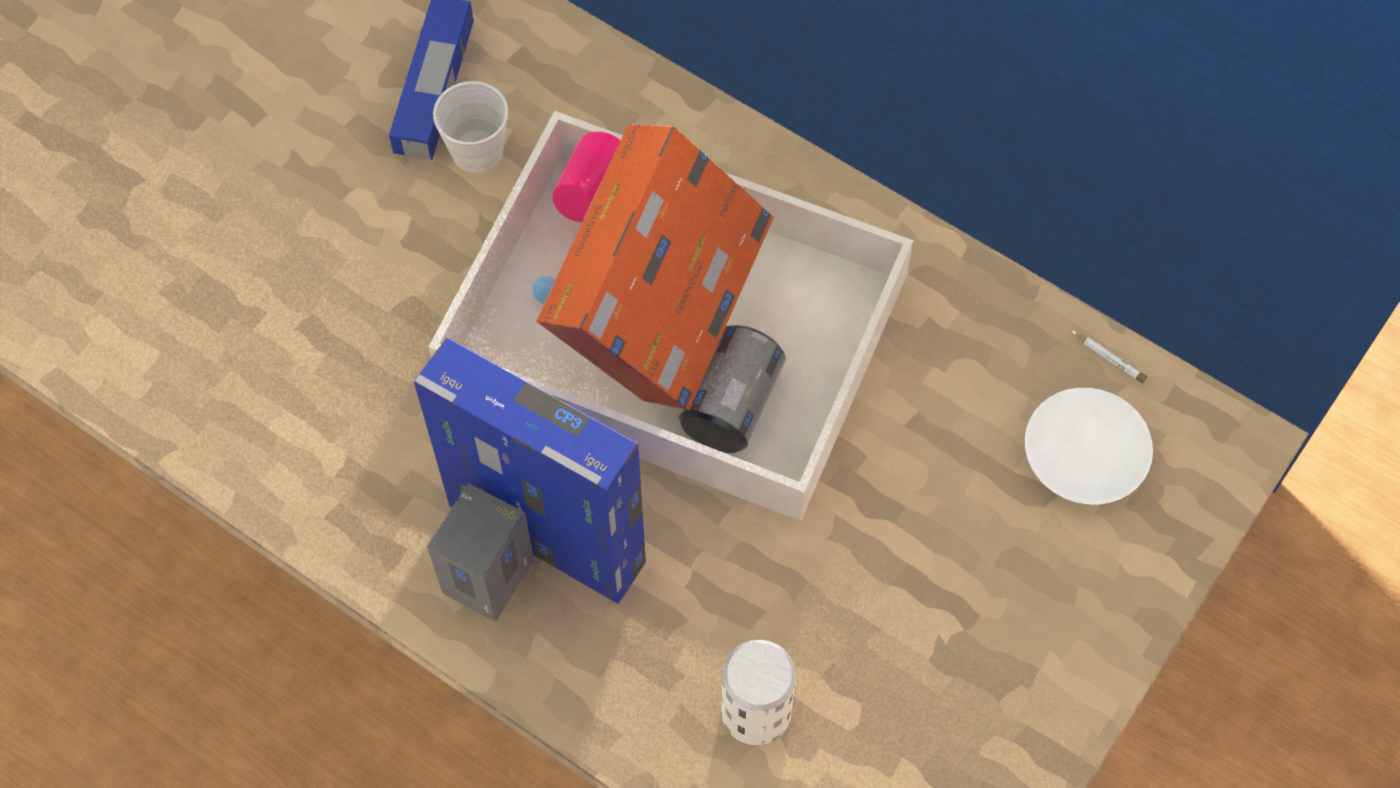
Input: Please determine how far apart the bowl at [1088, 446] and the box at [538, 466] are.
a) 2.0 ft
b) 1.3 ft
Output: a
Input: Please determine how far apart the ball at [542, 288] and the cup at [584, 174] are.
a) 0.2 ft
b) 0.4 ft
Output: b
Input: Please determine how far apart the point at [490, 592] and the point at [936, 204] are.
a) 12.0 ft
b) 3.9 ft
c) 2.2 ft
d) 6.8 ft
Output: b
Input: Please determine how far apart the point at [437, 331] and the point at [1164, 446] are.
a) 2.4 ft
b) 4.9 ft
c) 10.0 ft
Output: a
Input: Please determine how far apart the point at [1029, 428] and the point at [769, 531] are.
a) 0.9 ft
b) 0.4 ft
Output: a
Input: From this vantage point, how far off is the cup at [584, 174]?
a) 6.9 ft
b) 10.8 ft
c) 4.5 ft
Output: a
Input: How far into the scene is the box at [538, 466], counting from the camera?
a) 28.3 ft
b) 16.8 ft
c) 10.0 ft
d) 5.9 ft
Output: d
